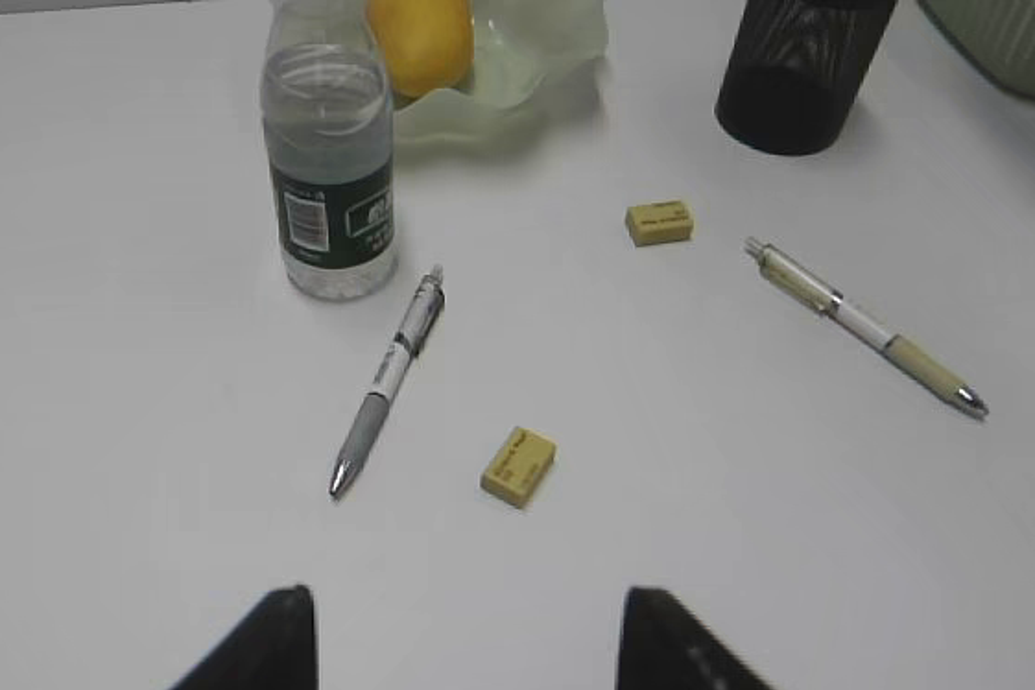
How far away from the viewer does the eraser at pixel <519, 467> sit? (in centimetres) Roughly 40.1 cm
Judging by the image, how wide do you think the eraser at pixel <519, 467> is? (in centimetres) Roughly 2.4 cm
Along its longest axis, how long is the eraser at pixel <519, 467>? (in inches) Roughly 1.4 in
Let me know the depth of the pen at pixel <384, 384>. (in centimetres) Roughly 42.9 cm
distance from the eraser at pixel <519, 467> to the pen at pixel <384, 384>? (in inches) Roughly 3.1 in
